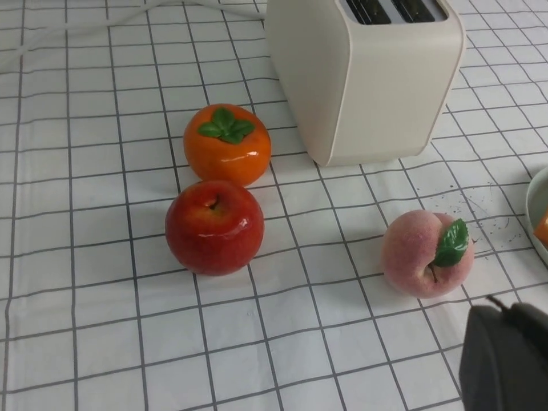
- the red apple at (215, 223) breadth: 7.7 cm
